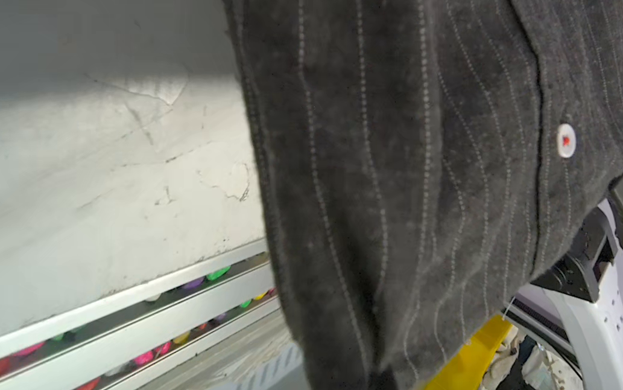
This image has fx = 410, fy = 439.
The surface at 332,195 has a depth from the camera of 80mm.
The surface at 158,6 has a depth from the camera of 123mm.
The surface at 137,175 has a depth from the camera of 148mm.
